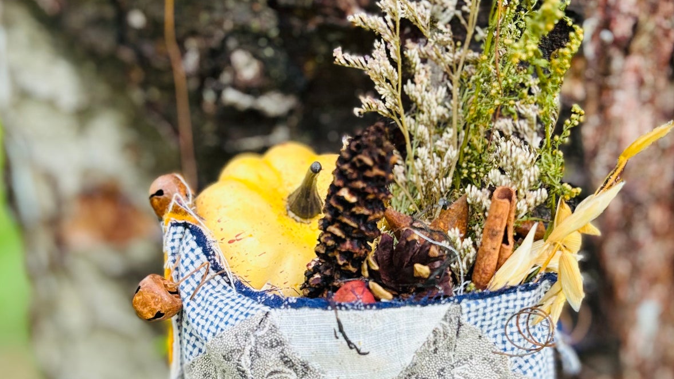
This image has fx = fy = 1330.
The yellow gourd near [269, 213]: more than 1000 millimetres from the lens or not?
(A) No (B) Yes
A
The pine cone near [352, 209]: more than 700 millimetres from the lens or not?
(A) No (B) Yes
A
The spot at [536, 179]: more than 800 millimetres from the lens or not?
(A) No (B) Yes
A
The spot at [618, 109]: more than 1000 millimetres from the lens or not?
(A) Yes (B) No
B
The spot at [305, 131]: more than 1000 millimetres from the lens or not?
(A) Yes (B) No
B
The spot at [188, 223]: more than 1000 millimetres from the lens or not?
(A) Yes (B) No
B
